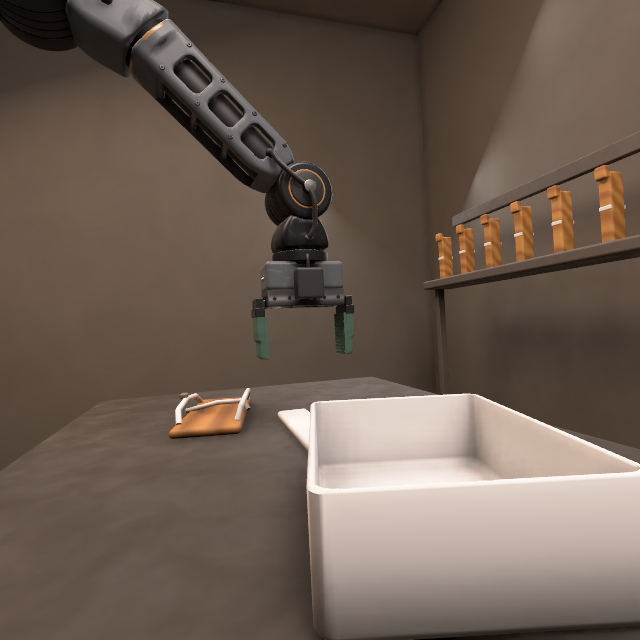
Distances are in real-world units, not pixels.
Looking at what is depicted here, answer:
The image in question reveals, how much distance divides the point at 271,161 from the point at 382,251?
1977 millimetres

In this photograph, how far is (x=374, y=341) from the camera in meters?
2.36

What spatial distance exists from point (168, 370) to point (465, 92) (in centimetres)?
207.8

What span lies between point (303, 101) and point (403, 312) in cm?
133.3

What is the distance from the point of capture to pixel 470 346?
83.70 inches

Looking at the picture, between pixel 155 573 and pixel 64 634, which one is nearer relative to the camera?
pixel 64 634

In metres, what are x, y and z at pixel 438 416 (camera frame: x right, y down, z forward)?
(0.107, 0.087, 0.364)

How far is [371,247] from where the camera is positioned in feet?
7.76

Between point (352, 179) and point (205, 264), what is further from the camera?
point (352, 179)

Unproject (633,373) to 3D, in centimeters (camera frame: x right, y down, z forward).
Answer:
(102.7, 17.5, 132.2)

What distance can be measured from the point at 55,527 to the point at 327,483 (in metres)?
0.20

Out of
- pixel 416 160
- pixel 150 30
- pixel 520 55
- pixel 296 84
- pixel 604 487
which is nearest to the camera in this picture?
pixel 604 487

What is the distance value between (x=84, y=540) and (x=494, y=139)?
2.13m

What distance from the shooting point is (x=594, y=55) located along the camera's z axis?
1.40 metres

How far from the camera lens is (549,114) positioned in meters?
1.59

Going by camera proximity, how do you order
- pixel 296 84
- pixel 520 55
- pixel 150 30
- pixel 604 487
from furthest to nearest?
pixel 296 84
pixel 520 55
pixel 150 30
pixel 604 487

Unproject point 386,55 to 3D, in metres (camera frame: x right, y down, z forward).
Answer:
(0.400, -1.590, 2.426)

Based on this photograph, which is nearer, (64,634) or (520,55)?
(64,634)

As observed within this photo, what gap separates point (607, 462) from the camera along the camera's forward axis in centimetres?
19.6

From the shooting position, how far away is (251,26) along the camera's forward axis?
86.77 inches

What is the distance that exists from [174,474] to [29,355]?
1.93 meters

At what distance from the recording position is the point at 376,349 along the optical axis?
235.9 centimetres

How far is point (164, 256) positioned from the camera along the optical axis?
2.05 metres
